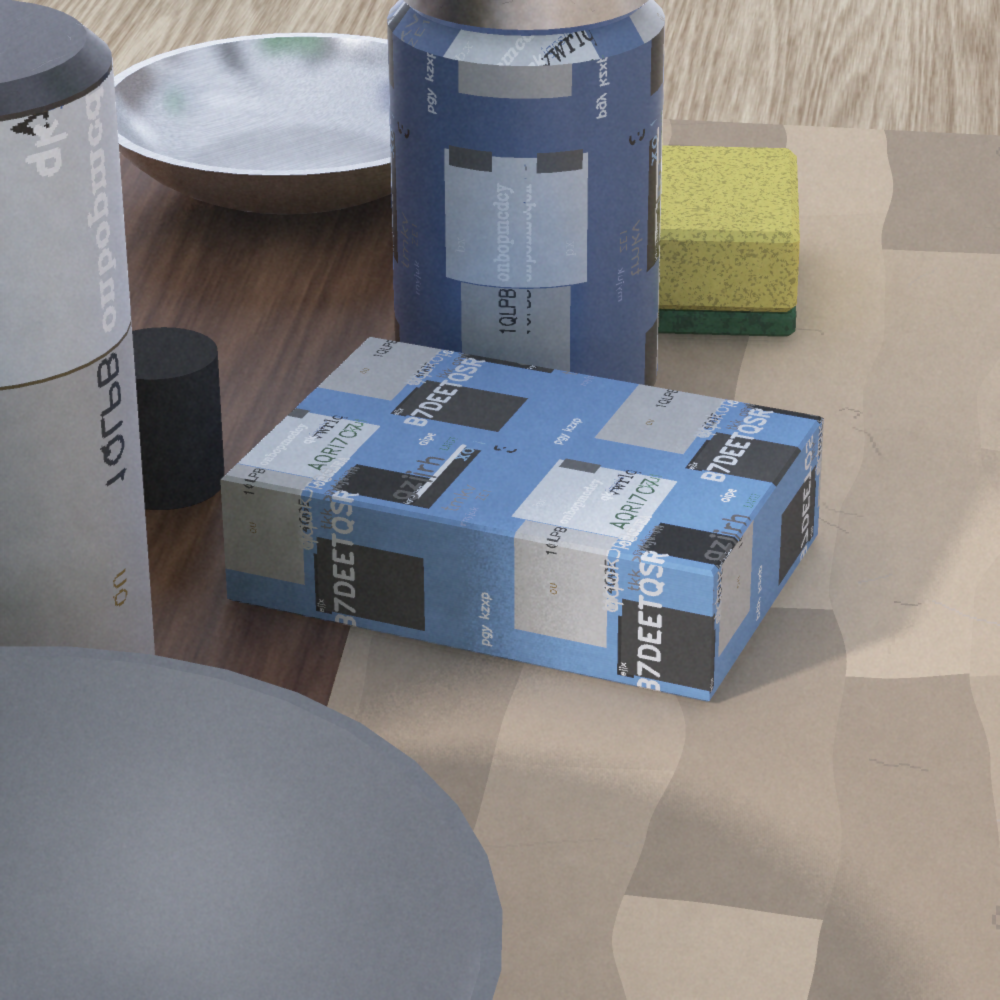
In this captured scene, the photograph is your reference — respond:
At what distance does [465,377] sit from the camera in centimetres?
62.6

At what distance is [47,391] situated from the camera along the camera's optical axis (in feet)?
1.671

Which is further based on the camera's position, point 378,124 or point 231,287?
point 378,124

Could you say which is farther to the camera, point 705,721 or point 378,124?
point 378,124

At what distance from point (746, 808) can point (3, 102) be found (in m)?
0.182

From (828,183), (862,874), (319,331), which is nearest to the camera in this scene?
(862,874)

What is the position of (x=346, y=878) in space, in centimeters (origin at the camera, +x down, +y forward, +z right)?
(6.0, 46.6, -2.4)

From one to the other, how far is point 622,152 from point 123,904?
0.221 m

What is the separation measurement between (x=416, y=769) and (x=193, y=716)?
0.046m

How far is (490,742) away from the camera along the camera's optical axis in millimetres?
557

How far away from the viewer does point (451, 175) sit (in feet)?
2.069

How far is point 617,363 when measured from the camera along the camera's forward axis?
65.5cm

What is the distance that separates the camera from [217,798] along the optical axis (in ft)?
1.586

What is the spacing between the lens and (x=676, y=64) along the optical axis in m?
3.245

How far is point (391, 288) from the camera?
2.414 feet

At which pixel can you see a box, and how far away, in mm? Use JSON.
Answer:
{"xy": [527, 514], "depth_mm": 573}

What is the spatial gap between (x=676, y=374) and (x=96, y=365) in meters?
0.210

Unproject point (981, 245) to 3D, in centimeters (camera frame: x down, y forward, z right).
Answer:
(-6.5, 75.8, 12.3)

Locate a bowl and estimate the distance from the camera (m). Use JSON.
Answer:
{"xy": [263, 121], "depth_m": 0.822}
